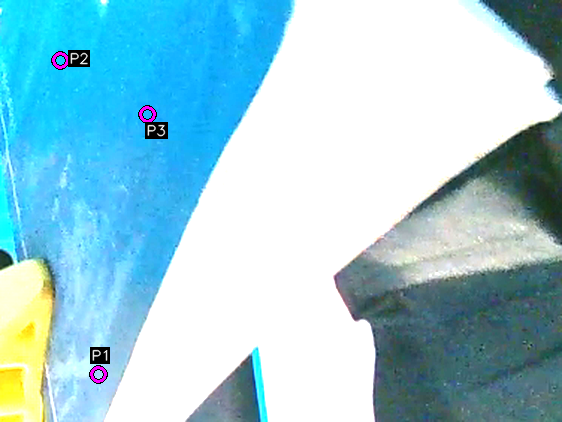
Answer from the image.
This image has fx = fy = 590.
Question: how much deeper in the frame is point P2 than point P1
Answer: It's 3.5 centimeters deeper.

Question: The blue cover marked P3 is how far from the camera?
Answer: I'd say 9.8 centimeters.

